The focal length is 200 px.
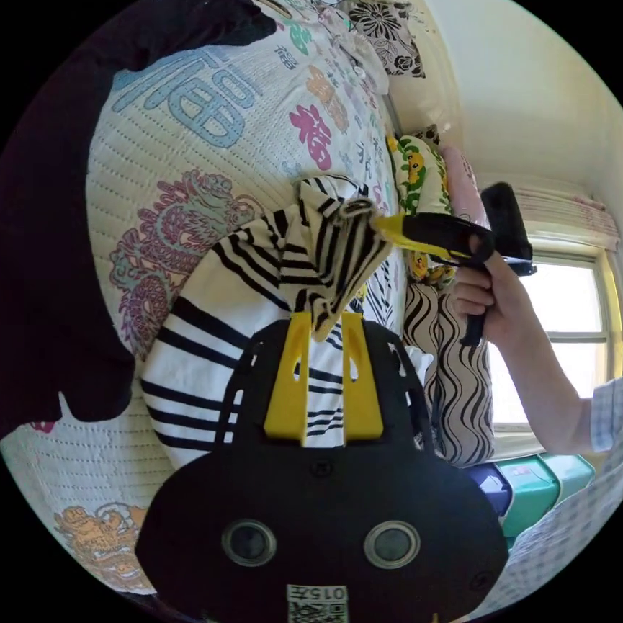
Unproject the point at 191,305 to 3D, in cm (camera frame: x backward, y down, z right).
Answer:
(-14.4, -0.4, -9.5)

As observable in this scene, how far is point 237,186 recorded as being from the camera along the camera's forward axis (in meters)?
0.172

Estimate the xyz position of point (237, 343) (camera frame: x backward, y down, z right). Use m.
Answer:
(-0.185, 0.031, -0.071)

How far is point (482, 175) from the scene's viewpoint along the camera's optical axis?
1267mm

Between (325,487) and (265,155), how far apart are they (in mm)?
286

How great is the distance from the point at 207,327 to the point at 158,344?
45 millimetres

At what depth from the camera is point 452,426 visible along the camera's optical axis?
2.852ft

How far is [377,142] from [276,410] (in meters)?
0.984

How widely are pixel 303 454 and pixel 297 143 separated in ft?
1.145

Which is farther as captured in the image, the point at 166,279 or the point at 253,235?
the point at 253,235

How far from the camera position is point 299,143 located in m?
0.243

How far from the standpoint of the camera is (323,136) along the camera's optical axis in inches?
11.75

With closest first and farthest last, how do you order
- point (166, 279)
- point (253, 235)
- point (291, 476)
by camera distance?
point (291, 476)
point (166, 279)
point (253, 235)

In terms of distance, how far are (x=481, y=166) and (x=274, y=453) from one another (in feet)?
8.474

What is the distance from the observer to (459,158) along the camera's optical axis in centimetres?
95.9

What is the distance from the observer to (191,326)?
146mm

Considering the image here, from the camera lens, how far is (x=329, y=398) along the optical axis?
1.105 feet

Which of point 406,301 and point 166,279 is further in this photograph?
point 406,301

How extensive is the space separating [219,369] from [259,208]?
16.8 cm

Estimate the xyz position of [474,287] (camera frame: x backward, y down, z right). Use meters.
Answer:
(-0.169, -0.026, 0.172)

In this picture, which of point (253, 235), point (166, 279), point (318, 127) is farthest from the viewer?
point (318, 127)

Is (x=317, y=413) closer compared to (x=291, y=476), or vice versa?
(x=291, y=476)

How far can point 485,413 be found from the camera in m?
0.819
